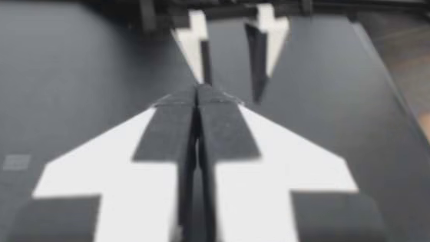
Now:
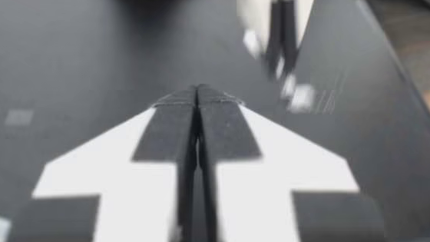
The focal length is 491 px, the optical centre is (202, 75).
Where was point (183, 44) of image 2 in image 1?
[181, 78]
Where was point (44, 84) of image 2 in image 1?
[41, 125]
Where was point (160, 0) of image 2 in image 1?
[158, 32]
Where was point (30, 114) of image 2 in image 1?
[27, 158]
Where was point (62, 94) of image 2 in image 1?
[60, 136]
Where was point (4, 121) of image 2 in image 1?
[1, 166]
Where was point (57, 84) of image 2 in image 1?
[54, 125]
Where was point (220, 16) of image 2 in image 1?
[218, 48]
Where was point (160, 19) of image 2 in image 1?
[157, 52]
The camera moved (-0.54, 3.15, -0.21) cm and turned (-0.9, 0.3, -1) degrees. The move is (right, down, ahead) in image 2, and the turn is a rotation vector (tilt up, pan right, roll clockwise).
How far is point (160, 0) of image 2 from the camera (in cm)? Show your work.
Match in image 1: (158, 32)
Lens distortion: small
With the camera's turn undone = (158, 32) rotated by (0.9, -0.3, 1) degrees = (156, 23)
Parallax in y = 23 - 0 = 23 px
Pixels from centre = 23 - 75 = -52 px
Depth = (focal length · move down - pixels from centre · move ahead) / parallax = (491 · 3.15 - (-52) · (-0.21)) / 23 = (1546.65 - 10.92) / 23 = 1535.73 / 23 = 66.8 cm
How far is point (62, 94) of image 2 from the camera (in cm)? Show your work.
Match in image 1: (60, 136)
Lens distortion: small
With the camera's turn undone = (60, 136) rotated by (0.9, -0.3, 1) degrees = (56, 126)
Parallax in y = 126 - 94 = 32 px
Pixels from centre = 126 - 75 = 51 px
Depth = (focal length · move down - pixels from centre · move ahead) / parallax = (491 · 3.15 - 51 · (-0.21)) / 32 = (1546.65 - (-10.71)) / 32 = 1557.36 / 32 = 48.7 cm
